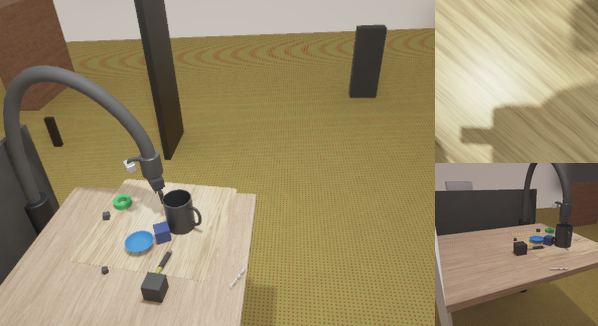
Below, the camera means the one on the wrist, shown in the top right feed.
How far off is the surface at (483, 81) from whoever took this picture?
About 0.172 m.
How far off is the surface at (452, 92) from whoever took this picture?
About 0.175 m.
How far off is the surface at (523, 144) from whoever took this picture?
About 0.173 m.
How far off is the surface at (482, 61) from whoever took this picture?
About 0.171 m.
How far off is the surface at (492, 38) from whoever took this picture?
About 0.169 m.
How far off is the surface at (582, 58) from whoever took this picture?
About 0.165 m.
